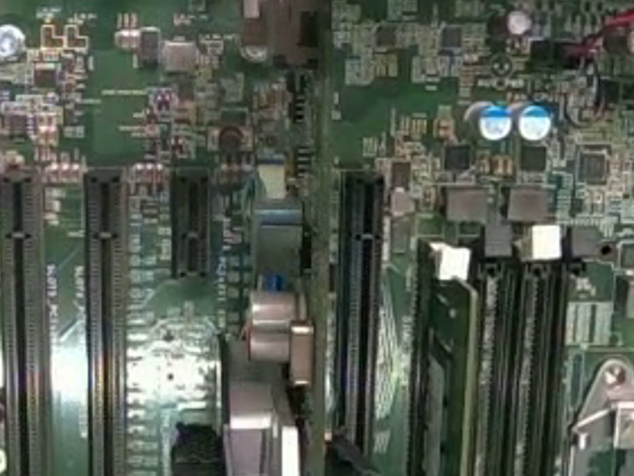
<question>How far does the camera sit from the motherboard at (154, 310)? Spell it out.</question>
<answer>Twenty-two centimetres</answer>
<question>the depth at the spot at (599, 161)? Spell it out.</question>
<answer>Twenty-two centimetres</answer>
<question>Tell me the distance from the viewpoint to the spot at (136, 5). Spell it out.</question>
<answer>Twenty centimetres</answer>
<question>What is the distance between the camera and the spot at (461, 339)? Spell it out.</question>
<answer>Twenty-one centimetres</answer>
